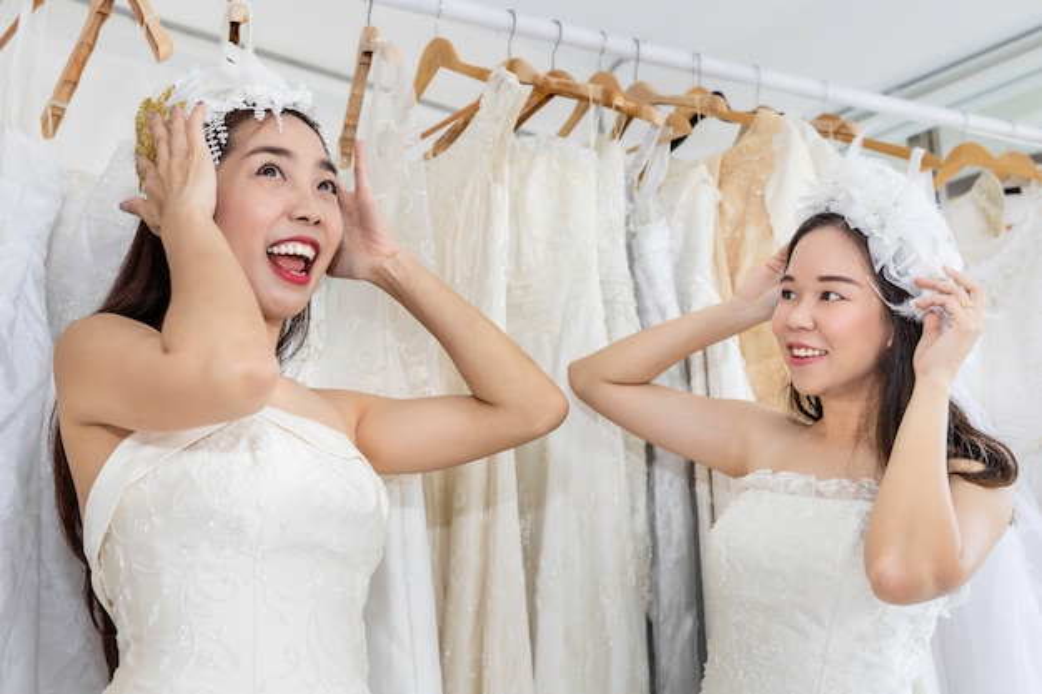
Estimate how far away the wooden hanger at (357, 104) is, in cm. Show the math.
Endpoints: (372, 25), (342, 169)
Real size: about 24.2 cm
Apparent size = sqrt((372 - 342)^2 + (169 - 25)^2) = 147 px
Focal length: about 1100 px
Distance = focal length * real size / apparent size = 1100 * 24.2 / 147 = 181.1 cm
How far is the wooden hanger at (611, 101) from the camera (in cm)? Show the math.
Endpoints: (566, 120), (662, 124)
Real size: about 16.9 cm
Apparent size = sqrt((662 - 566)^2 + (124 - 120)^2) = 96 px
Distance = focal length * real size / apparent size = 1100 * 16.9 / 96 = 193.6 cm
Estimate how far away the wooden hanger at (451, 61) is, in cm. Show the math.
Endpoints: (416, 71), (491, 71)
Real size: about 13.0 cm
Apparent size = 491 - 416 = 75 px
Distance = focal length * real size / apparent size = 1100 * 13.0 / 75 = 190.7 cm
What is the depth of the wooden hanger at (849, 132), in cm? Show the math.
Endpoints: (811, 122), (941, 161)
Real size: about 27.6 cm
Apparent size = sqrt((941 - 811)^2 + (161 - 122)^2) = 136 px
Distance = focal length * real size / apparent size = 1100 * 27.6 / 136 = 223.2 cm
